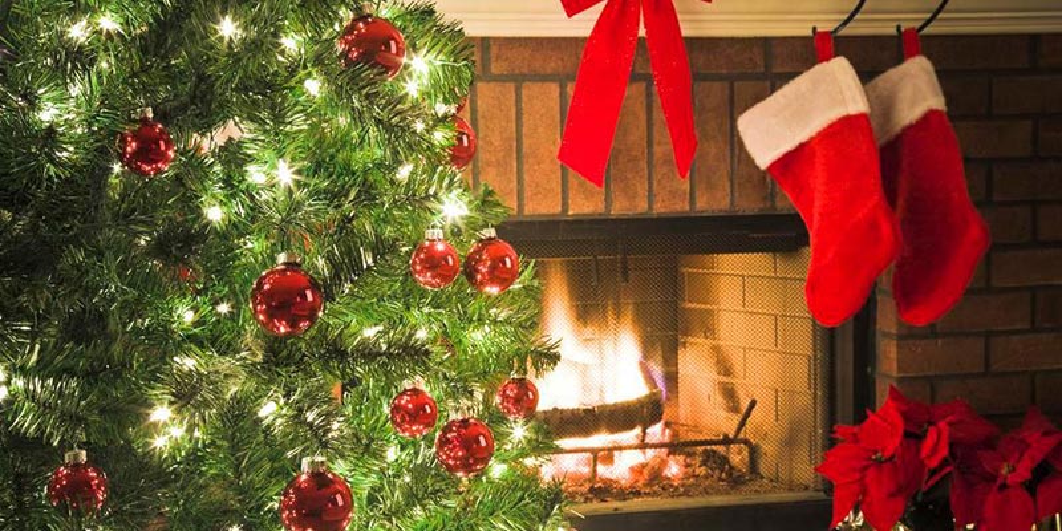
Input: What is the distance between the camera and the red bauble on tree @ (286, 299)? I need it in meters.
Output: 1.92 m
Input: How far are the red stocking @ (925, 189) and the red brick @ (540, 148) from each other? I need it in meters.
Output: 0.60 m
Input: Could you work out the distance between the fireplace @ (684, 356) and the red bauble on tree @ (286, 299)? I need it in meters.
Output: 1.12 m
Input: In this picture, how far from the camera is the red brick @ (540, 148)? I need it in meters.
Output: 2.76 m
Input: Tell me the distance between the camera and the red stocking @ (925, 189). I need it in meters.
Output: 2.54 m
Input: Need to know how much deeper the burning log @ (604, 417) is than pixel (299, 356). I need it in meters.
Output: 0.85 m
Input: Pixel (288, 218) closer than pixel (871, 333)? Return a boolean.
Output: True
